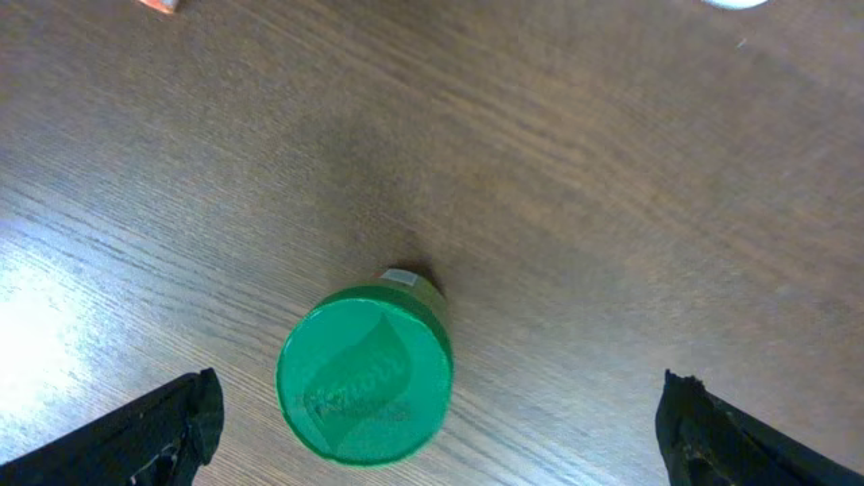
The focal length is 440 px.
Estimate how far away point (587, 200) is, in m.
0.234
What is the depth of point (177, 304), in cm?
24.8
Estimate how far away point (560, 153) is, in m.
0.233
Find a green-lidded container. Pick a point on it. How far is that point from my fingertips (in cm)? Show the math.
Where the fingertips would meet: pixel (427, 403), depth ~ 9.5 cm
Green-lidded container: pixel (365, 366), depth ~ 16.0 cm
Forward = object depth - fingertip depth = 16.0 - 9.5 = 6.5 cm
Right of the fingertips ~ -2.3 cm
Down from the fingertips ~ 1.1 cm
Straight-line distance = sqrt(forward**2 + right**2 + down**2) = sqrt(6.5**2 + (-2.3)**2 + 1.1**2) = 7.0 cm
